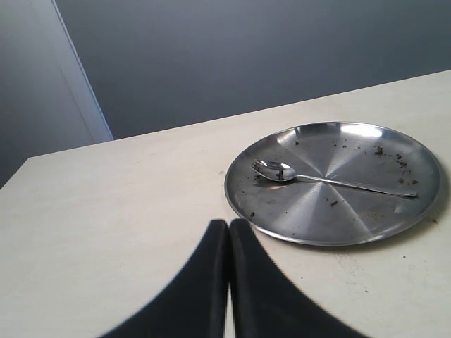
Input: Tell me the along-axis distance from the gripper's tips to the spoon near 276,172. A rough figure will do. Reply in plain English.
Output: Estimated 35 centimeters.
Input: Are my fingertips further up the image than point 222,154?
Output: No.
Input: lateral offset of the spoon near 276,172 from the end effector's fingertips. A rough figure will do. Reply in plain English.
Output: Close to 7 centimeters to the right.
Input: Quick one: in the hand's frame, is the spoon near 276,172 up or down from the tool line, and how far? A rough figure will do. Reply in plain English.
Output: Go 12 centimeters down.
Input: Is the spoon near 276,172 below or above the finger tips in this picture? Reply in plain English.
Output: The spoon near 276,172 appears above the finger tips in the picture.
